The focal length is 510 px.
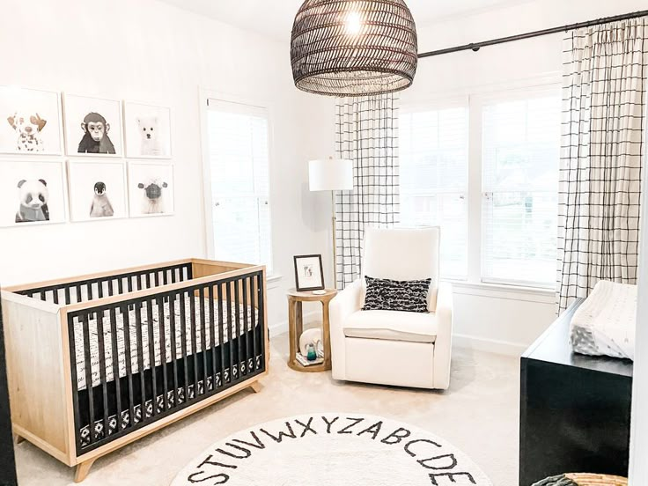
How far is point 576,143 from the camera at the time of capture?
3.45 metres

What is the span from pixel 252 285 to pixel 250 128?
1599 millimetres

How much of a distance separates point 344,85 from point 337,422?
5.83 ft

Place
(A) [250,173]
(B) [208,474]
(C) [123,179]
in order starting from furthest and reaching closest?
(A) [250,173], (C) [123,179], (B) [208,474]

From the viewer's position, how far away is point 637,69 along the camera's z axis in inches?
125

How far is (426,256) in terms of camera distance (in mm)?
3773

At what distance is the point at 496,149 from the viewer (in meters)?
3.89

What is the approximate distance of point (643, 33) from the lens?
3143mm

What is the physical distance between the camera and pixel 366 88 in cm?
240

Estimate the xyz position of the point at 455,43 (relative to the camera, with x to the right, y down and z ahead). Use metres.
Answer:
(1.03, -1.56, 3.99)

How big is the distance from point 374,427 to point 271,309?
1974 millimetres

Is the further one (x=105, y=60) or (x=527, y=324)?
(x=527, y=324)

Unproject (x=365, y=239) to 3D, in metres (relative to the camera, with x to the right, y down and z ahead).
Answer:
(0.33, -0.02, 3.98)

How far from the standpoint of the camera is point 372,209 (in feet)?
14.6

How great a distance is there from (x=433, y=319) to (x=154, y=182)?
2.11 m

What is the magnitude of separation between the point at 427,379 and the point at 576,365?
5.03 feet

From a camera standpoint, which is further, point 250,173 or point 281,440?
point 250,173

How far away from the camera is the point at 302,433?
8.90ft

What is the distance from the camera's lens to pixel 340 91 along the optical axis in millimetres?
2387

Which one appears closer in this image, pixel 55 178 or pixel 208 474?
pixel 208 474

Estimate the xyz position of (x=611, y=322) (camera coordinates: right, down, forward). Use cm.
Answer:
(105, 29, 187)

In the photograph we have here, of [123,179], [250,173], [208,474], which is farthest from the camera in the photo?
[250,173]

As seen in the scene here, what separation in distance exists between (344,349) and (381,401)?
0.41 metres
